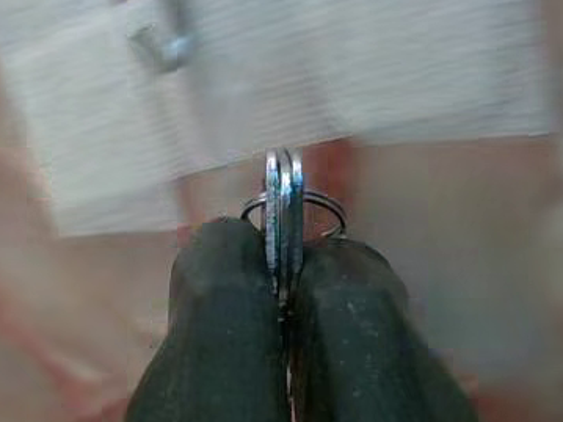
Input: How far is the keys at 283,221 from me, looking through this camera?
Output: 9.9 centimetres
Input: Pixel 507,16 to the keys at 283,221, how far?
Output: 4.6 centimetres
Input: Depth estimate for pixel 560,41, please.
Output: 9.8 centimetres
